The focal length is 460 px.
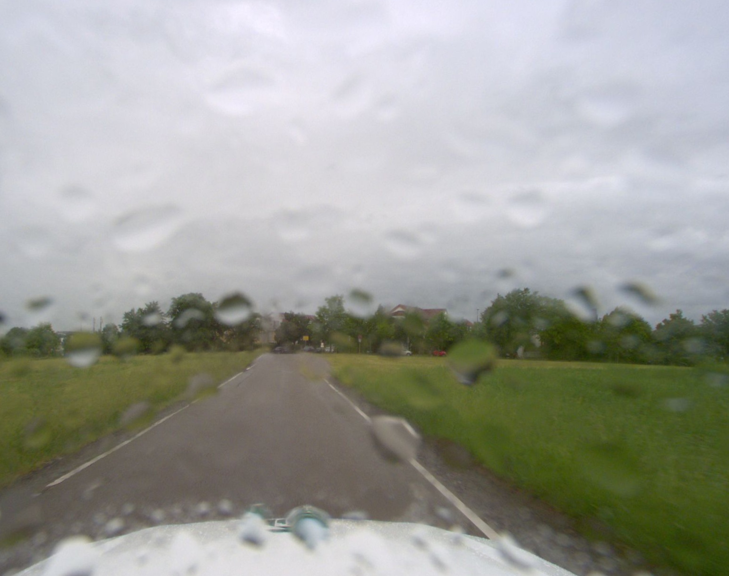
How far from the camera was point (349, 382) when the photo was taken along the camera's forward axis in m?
18.3

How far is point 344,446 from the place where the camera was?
22.6 ft

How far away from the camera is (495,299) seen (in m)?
76.6

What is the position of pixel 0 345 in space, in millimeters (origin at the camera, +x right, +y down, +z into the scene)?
(-59739, 8680, 65482)

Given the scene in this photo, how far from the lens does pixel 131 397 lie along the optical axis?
9.52 meters

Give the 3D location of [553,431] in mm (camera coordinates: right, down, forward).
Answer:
(2439, 1900, 6477)

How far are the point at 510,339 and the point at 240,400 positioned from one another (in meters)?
67.0

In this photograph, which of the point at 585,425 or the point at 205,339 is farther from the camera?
the point at 205,339

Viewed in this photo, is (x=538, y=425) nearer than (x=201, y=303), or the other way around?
(x=538, y=425)

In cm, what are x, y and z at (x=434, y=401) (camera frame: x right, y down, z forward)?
(143, 243, 1011)

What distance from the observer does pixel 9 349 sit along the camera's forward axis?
66.1 m

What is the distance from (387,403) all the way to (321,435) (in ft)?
13.8

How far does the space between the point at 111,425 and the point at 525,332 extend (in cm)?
6937

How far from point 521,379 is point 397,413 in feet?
19.5

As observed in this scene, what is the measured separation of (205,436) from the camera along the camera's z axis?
7.24m

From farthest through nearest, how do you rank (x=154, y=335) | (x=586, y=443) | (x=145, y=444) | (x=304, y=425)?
(x=154, y=335) > (x=304, y=425) > (x=145, y=444) > (x=586, y=443)

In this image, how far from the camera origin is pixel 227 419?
29.6ft

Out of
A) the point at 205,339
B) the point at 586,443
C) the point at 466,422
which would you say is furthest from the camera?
the point at 205,339

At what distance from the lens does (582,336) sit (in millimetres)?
71851

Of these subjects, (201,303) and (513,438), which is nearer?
(513,438)

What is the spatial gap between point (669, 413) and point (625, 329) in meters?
69.4

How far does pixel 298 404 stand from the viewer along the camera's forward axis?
11632mm

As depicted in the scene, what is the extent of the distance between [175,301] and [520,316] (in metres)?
54.4
